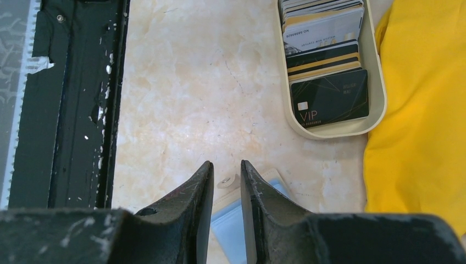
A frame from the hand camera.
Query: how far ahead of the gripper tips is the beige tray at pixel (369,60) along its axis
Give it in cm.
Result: 14.7 cm
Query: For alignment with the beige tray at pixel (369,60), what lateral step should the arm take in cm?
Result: Right 15.4 cm
